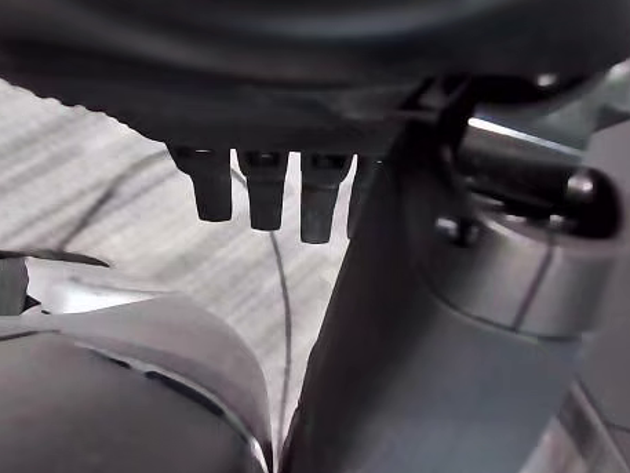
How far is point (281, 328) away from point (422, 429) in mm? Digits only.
589
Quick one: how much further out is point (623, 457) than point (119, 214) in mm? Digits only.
103
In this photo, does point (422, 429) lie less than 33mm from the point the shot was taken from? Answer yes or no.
No.
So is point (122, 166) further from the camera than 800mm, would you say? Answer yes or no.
No.
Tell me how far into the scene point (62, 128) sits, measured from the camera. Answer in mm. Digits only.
527
